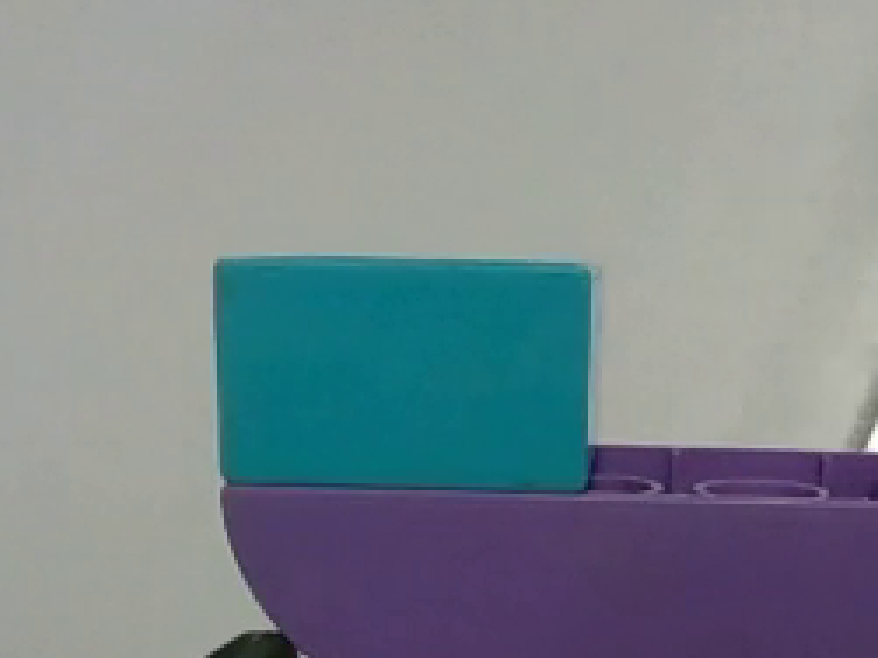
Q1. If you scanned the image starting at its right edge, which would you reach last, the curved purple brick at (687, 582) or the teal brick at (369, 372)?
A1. The teal brick.

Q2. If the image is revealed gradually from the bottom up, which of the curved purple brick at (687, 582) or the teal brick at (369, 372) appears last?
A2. The teal brick.

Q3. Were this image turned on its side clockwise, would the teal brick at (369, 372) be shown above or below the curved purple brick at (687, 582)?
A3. Above.

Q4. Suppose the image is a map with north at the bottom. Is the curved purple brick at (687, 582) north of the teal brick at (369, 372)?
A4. Yes.

